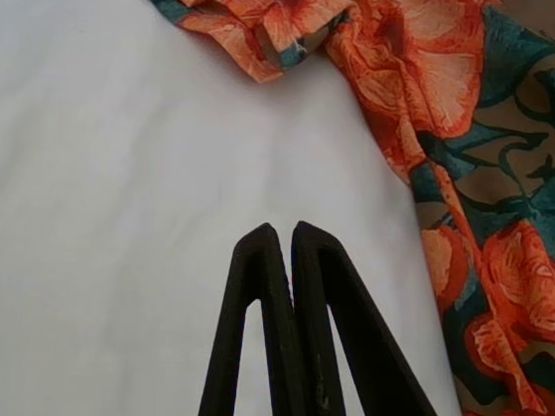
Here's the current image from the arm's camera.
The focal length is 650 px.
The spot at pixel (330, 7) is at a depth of 34 cm.
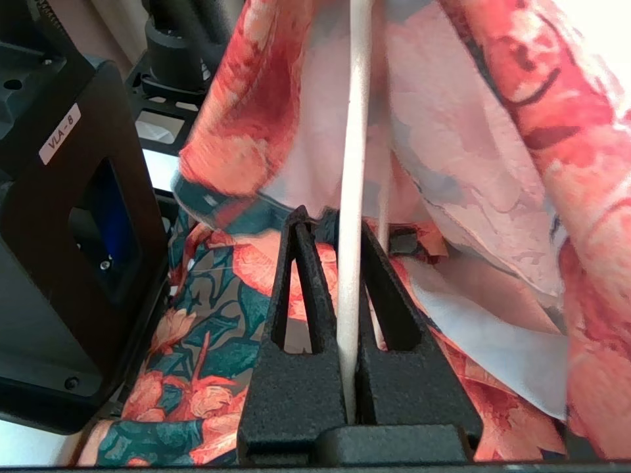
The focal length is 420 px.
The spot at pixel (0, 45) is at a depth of 23 cm.
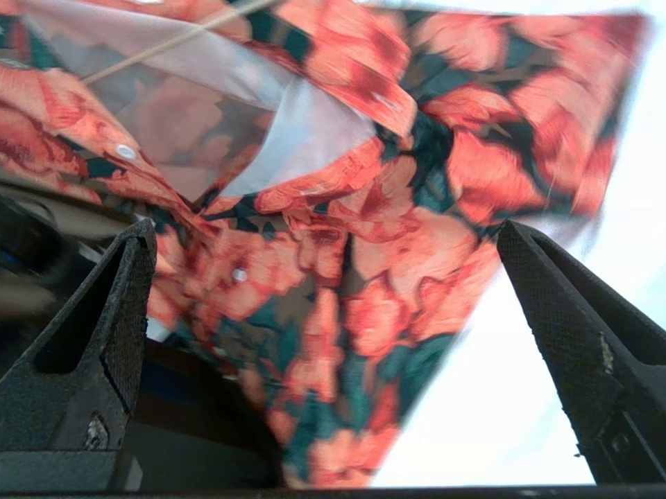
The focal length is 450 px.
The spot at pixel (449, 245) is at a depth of 37 cm.
